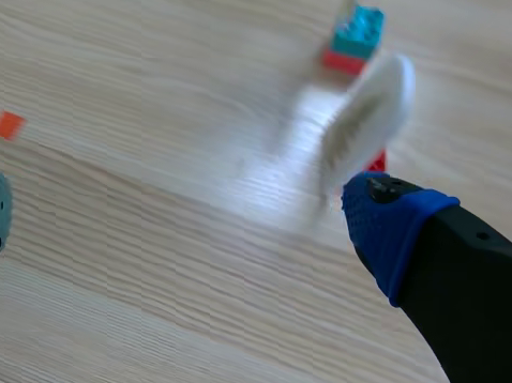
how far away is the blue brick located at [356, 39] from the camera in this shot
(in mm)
301 millimeters.
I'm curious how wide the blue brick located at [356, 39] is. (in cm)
3.1 centimeters.
